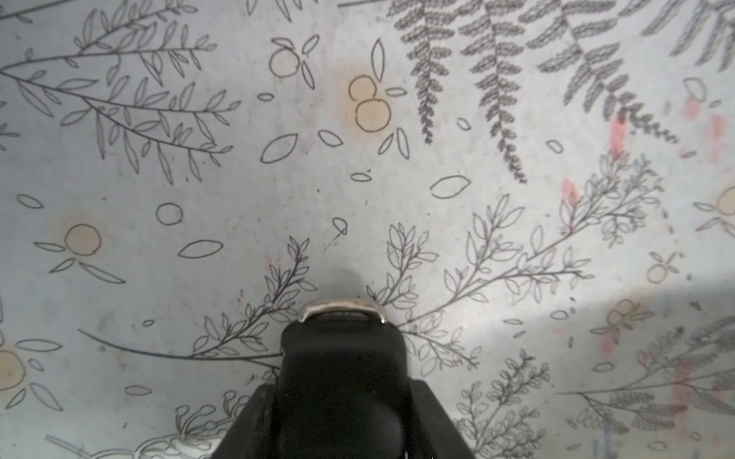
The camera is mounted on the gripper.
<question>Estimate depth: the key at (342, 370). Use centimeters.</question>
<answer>8.0 centimeters</answer>
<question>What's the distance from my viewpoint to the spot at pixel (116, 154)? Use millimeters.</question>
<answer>75 millimeters</answer>
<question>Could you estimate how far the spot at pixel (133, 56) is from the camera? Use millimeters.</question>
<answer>71 millimeters</answer>
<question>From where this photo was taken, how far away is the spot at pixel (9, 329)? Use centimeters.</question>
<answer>8.1 centimeters</answer>
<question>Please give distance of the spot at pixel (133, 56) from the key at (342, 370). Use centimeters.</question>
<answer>8.4 centimeters</answer>
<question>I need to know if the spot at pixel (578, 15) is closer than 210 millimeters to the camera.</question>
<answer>yep</answer>
